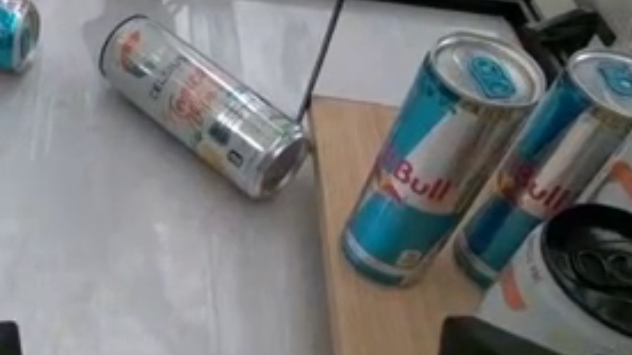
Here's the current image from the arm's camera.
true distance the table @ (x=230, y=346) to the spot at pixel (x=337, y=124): 177 mm.
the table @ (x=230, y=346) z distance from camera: 420 mm.
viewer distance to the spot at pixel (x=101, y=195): 474 mm.
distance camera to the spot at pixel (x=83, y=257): 434 mm.
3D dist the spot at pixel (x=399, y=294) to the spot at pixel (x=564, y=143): 115 mm.
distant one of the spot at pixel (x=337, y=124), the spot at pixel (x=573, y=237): The spot at pixel (x=337, y=124).
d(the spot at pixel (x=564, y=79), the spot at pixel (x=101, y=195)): 276 mm.
